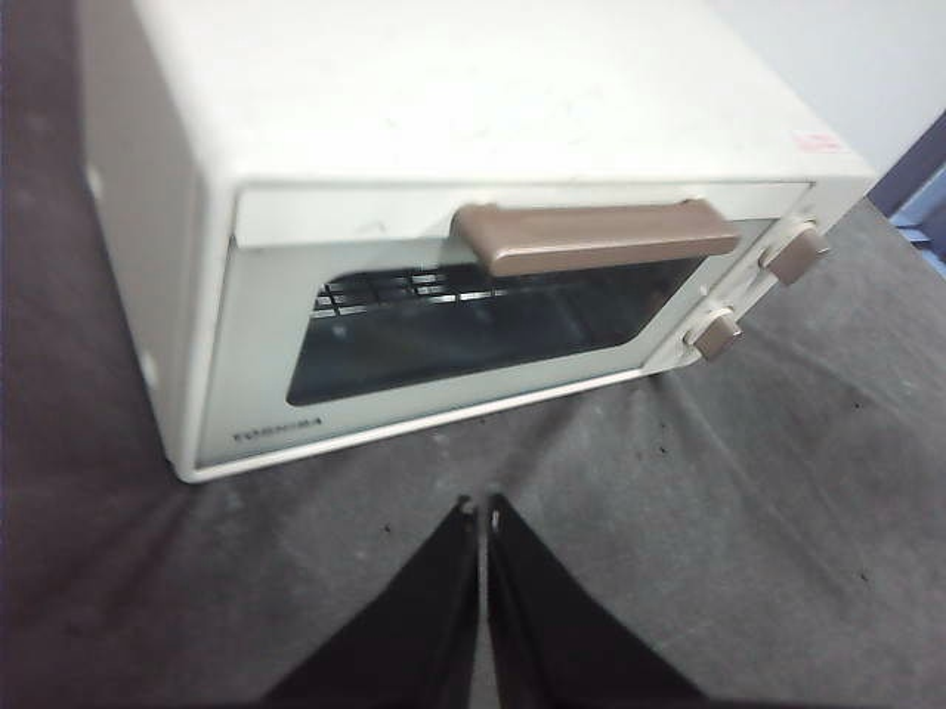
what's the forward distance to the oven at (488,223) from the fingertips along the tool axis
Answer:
115 millimeters
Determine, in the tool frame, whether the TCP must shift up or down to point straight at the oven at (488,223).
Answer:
up
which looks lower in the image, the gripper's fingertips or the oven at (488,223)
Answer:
the gripper's fingertips
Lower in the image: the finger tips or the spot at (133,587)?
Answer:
the spot at (133,587)
